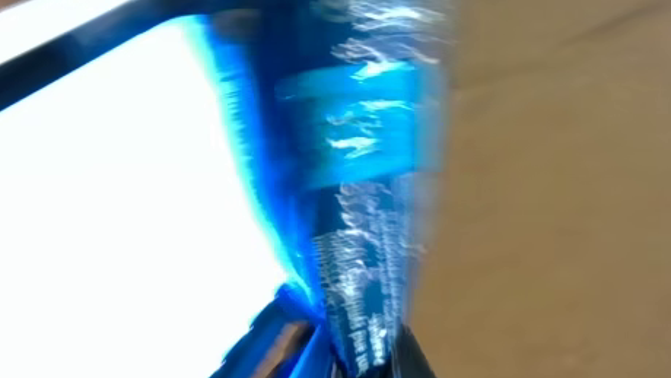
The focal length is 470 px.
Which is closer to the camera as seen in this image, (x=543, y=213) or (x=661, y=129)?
(x=661, y=129)

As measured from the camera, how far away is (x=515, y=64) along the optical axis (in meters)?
0.184

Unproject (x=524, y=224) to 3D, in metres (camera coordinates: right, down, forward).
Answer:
(0.096, 0.018, 0.235)

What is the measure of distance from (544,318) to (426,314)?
0.231ft

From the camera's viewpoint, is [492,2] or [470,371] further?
[470,371]

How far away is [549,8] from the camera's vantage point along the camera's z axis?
168mm

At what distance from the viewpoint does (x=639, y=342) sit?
10.84 inches

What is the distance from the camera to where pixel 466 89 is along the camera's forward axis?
19.6cm

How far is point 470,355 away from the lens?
0.314 metres

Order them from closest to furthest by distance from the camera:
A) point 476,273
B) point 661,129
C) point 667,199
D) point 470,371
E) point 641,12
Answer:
point 641,12, point 661,129, point 667,199, point 476,273, point 470,371

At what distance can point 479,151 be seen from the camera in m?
0.213

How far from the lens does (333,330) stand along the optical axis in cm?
8.4

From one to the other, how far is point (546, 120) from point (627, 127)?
0.111ft

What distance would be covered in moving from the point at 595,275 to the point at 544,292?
30mm

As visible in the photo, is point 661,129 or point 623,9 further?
point 661,129

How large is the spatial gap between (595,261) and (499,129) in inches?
3.91

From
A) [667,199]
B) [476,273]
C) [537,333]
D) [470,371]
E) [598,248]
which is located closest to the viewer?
[667,199]

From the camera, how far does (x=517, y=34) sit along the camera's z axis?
0.177 m

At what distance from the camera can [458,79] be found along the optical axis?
0.193 m

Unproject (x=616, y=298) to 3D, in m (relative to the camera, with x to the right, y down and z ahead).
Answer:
(0.157, 0.061, 0.255)

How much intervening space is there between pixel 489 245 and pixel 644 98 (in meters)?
0.104

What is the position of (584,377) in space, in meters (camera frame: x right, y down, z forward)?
(0.166, 0.125, 0.307)

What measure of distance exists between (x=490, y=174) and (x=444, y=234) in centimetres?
4.6
